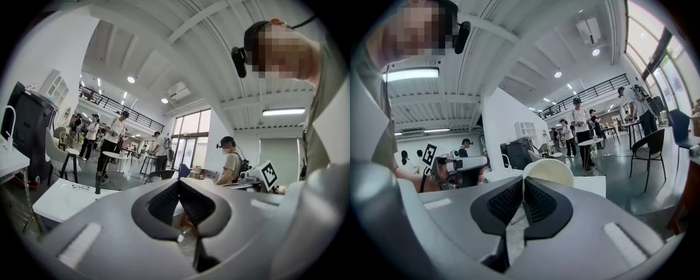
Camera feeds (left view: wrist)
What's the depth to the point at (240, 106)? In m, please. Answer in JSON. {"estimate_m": 1.66}
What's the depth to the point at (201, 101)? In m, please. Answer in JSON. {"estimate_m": 4.76}
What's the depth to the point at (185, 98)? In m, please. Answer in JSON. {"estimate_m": 5.95}
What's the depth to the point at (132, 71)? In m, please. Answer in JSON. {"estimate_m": 4.44}
